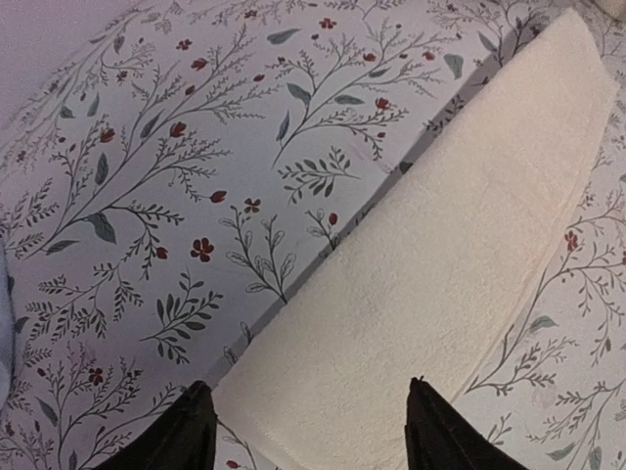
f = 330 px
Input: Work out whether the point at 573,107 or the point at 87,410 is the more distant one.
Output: the point at 573,107
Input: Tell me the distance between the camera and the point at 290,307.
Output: about 0.192 metres
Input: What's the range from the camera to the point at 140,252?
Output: about 0.220 metres
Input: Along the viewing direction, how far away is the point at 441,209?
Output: about 0.210 metres
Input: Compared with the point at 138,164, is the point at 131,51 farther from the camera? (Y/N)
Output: Y
